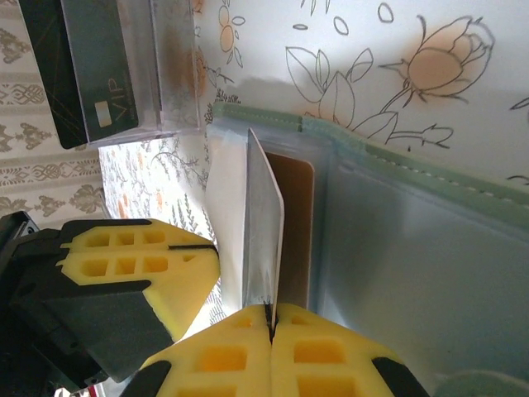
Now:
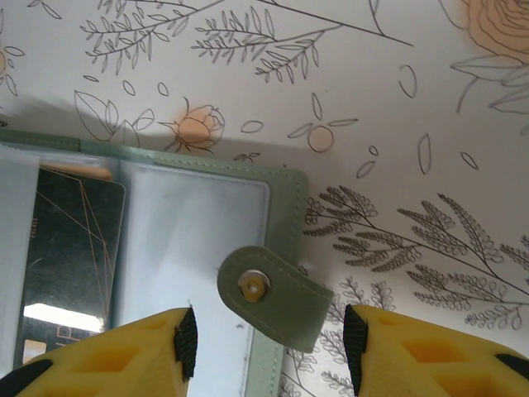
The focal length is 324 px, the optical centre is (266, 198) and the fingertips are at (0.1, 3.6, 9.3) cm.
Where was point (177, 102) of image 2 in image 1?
[406, 27]
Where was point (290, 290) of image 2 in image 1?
out of view
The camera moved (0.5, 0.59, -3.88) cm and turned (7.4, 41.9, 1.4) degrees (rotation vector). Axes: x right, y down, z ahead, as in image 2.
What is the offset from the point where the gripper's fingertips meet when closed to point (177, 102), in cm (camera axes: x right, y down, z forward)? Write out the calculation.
Same point in image 1: (406, 27)
Lens distortion: small, but the parallax is too slight for a reliable depth
Estimated depth ~ 12.6 cm
Right of the camera = (x - centre x) * depth / focal length = (177 - 266) * 12.6 / 324 = -3.5 cm
Down from the camera = (y - centre y) * depth / focal length = (102 - 198) * 12.6 / 324 = -3.7 cm
Offset = (right, down, depth) - fingertips = (-3.5, -3.7, 12.6) - (0.1, 3.6, 9.3) = (-3.6, -7.3, 3.3) cm
Would the fingertips close on that exact spot? no
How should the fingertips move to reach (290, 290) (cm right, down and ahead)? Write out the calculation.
Same point in image 1: out of view, so can't triangulate
Estimated depth ~ 10.4 cm
Right of the camera = (x - centre x) * depth / focal length = (290 - 266) * 10.4 / 324 = 0.8 cm
Down from the camera = (y - centre y) * depth / focal length = (290 - 198) * 10.4 / 324 = 3.0 cm
Offset = (right, down, depth) - fingertips = (0.8, 3.0, 10.4) - (0.1, 3.6, 9.3) = (0.7, -0.6, 1.1) cm
Would the fingertips close on that exact spot? maybe
